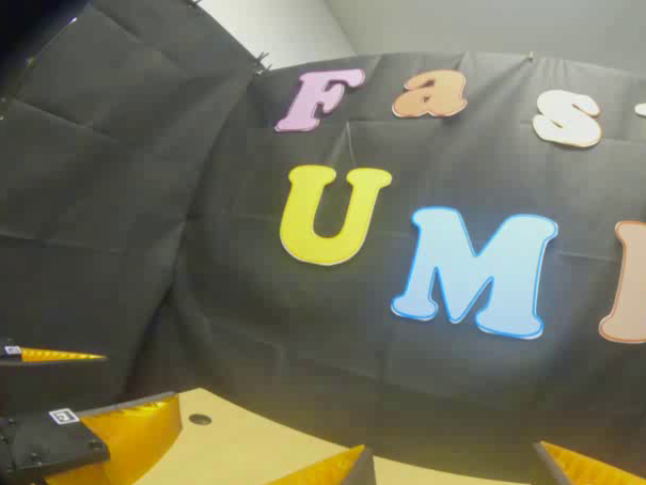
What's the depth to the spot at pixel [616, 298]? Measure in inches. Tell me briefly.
In this image, the depth of the spot at pixel [616, 298] is roughly 20.3 in.

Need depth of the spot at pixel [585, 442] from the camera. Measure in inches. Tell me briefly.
In this image, the depth of the spot at pixel [585, 442] is roughly 17.7 in.

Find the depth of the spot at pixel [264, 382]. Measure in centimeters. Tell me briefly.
The camera is separated from the spot at pixel [264, 382] by 89.0 cm.

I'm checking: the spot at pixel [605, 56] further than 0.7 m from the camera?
Yes

